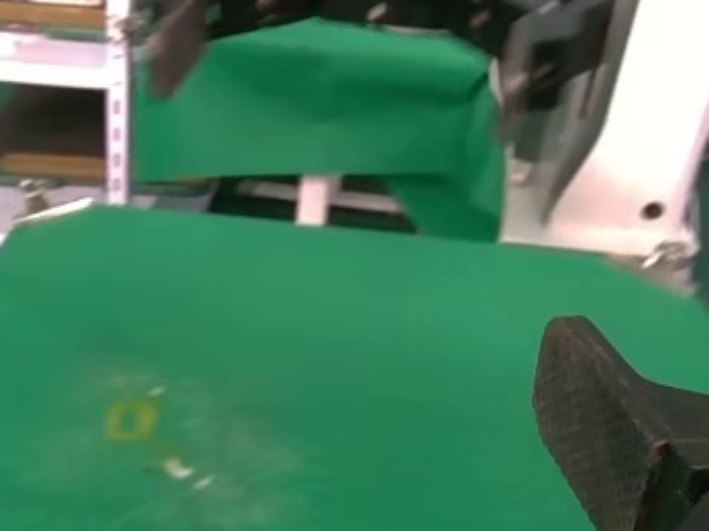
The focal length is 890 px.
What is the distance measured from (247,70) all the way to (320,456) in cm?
94.5

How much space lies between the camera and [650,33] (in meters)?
2.016

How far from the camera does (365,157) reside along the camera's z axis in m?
1.532

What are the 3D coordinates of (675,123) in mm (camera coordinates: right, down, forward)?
(680, -308, 2088)

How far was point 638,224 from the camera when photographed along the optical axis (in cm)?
221.8

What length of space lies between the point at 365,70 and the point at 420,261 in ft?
2.269

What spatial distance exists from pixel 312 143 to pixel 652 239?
103.9 centimetres

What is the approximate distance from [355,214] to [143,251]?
1.152 meters

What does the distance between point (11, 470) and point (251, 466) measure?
0.498ft

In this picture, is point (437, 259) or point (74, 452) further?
point (437, 259)

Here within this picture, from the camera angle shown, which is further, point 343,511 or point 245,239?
point 245,239

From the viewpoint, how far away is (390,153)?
60.08 inches

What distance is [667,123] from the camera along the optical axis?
82.42 inches

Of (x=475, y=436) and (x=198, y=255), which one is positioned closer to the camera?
(x=475, y=436)

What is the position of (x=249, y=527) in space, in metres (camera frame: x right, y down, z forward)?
(-0.063, 0.156, 0.519)

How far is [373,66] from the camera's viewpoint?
1.430 meters

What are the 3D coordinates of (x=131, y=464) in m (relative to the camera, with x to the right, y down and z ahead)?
(-0.142, 0.127, 0.546)

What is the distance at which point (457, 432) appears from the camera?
0.625 m

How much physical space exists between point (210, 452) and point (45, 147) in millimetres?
1373

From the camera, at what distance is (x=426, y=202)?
1.586m

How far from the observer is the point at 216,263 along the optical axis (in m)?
0.760
